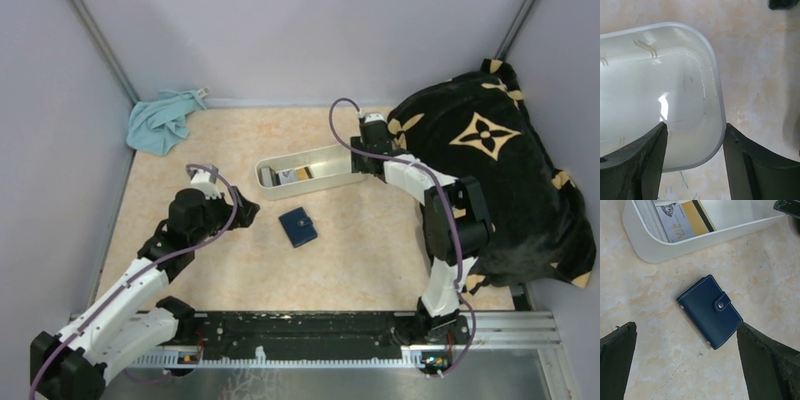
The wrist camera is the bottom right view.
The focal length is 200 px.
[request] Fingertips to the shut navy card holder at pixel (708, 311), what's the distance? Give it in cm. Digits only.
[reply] 17.8
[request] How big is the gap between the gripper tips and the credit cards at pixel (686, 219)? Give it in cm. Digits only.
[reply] 26.3
